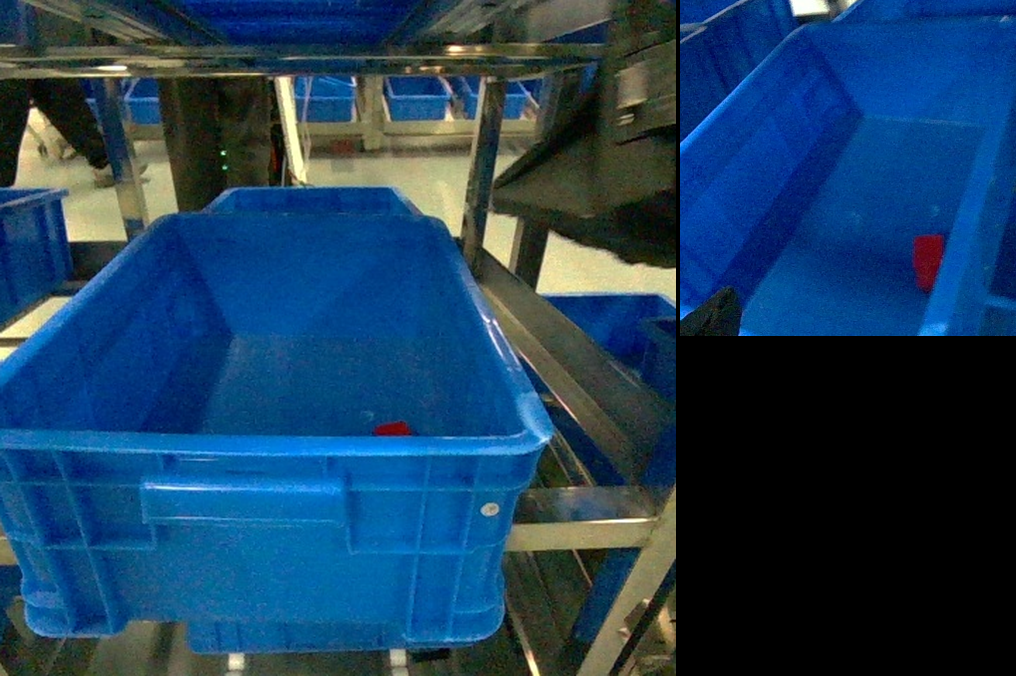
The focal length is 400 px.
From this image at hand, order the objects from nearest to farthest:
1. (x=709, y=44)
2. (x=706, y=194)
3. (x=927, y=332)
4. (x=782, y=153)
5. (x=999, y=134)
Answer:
(x=927, y=332)
(x=999, y=134)
(x=706, y=194)
(x=782, y=153)
(x=709, y=44)

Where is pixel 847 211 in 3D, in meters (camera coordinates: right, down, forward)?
(-0.001, 0.059, 0.533)

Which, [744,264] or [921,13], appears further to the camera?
[921,13]

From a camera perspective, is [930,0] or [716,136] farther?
[930,0]

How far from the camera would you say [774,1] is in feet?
2.96

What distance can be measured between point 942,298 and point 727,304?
0.18 m

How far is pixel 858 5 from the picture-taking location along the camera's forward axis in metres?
0.65

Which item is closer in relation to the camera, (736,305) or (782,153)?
(736,305)

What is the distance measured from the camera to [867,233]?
0.50 metres

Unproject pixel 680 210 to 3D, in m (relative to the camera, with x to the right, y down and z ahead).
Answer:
(-0.178, 0.046, 0.436)

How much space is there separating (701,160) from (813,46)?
242 millimetres

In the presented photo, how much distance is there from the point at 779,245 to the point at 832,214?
80 millimetres

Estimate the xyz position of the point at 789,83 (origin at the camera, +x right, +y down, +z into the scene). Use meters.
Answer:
(-0.081, -0.118, 0.568)

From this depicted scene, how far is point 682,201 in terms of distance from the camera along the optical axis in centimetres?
43.8

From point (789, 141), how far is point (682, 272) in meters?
0.22

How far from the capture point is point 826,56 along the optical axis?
0.60 metres

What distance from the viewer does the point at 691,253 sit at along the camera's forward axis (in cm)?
44.9

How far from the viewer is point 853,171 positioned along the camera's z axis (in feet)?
1.95

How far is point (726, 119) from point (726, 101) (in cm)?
2.4

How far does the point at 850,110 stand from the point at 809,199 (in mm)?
188

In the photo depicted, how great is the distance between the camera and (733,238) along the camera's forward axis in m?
0.50

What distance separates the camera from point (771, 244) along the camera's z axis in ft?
1.72

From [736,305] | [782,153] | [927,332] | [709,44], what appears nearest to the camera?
[736,305]
